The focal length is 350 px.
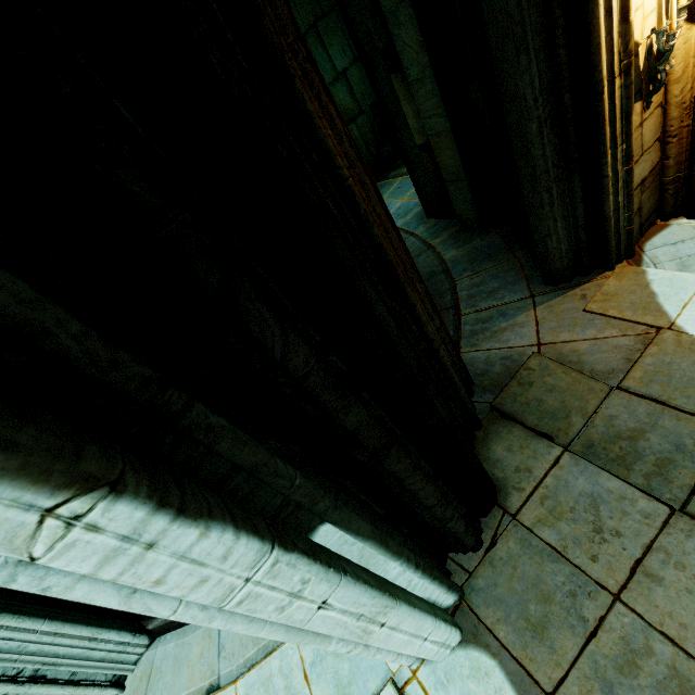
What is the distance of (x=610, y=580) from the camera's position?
8.20 ft

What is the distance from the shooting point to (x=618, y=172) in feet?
11.4

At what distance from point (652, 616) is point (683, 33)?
15.4 feet

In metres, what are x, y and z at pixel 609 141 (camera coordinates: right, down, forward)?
(2.50, -1.96, 3.31)

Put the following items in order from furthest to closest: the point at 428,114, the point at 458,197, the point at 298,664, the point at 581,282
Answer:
the point at 458,197, the point at 428,114, the point at 581,282, the point at 298,664

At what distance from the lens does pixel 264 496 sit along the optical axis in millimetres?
1434

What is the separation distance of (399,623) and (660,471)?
2.38 meters

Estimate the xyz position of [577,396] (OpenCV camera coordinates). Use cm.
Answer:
(224, 48, 339)

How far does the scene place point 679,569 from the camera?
238 cm

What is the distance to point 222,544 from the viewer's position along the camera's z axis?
45.6 inches

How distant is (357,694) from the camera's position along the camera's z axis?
2838 mm

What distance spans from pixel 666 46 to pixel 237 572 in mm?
4897

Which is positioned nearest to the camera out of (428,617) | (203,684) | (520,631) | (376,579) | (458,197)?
(376,579)

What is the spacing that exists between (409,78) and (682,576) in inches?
241

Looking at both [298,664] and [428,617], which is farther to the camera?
[298,664]

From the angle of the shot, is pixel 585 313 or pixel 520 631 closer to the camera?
pixel 520 631

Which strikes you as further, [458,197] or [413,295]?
[458,197]

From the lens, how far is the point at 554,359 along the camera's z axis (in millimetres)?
3834

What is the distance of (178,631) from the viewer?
4039 millimetres

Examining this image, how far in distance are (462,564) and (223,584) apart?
101 inches

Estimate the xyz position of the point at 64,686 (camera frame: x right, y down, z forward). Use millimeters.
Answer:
(-2846, 3414, 3496)

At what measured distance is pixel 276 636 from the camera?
1719mm

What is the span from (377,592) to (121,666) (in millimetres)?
4103
